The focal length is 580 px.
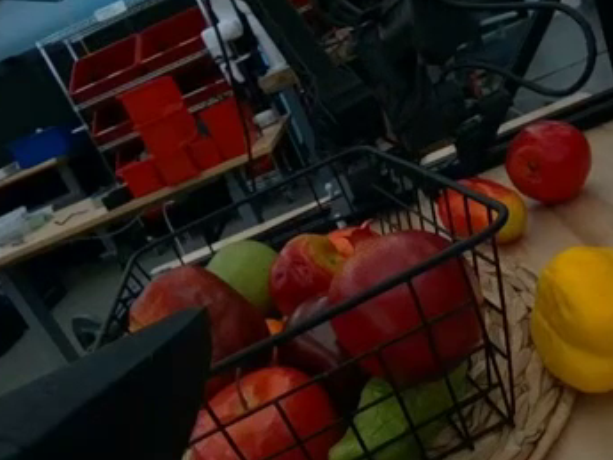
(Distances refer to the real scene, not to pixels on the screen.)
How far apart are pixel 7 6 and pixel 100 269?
7.480 feet

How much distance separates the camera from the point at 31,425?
6.5 centimetres

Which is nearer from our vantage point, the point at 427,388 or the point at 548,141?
the point at 427,388

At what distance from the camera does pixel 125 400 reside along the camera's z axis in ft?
0.254

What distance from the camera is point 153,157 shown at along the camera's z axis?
2.249 m

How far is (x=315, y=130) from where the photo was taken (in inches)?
28.68

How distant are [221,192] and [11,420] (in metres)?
2.661

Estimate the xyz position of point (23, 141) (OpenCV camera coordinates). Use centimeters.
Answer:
(-180.4, -57.3, 394.8)

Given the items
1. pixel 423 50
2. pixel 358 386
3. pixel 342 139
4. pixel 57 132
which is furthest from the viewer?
pixel 57 132

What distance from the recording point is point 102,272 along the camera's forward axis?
433.4 centimetres

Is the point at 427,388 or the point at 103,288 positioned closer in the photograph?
the point at 427,388

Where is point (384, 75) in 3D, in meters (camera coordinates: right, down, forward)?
(0.078, -0.153, 0.566)

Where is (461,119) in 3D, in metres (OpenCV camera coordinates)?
(0.162, -0.115, 0.587)

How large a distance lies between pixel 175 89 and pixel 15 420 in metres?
2.209

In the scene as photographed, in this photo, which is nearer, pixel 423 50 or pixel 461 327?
pixel 461 327

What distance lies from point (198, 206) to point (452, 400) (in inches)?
99.62

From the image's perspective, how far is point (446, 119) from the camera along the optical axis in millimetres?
576

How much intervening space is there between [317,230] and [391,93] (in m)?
0.264

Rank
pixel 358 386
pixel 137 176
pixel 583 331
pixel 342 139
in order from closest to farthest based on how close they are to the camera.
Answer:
pixel 583 331 < pixel 358 386 < pixel 342 139 < pixel 137 176

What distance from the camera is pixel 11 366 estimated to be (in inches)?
144.34

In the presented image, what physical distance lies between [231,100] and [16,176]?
2.320m

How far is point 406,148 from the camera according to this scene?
1.936 feet

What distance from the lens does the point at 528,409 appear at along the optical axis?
0.312m
